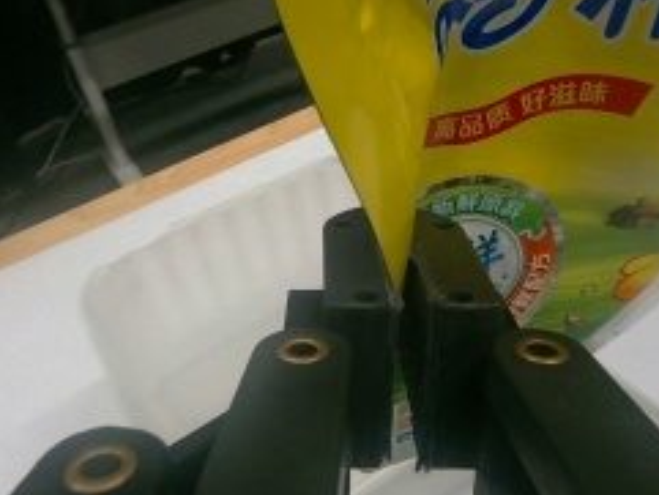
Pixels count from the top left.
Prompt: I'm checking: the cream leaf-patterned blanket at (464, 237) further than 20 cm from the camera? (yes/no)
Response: cream leaf-patterned blanket not visible

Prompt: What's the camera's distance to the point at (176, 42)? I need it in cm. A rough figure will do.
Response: 173

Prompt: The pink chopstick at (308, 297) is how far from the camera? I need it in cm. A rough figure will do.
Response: pink chopstick not found

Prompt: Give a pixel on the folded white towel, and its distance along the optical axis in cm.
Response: can't see any folded white towel

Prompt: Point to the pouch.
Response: (592, 86)

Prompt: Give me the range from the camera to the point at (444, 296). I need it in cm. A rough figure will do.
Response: 8

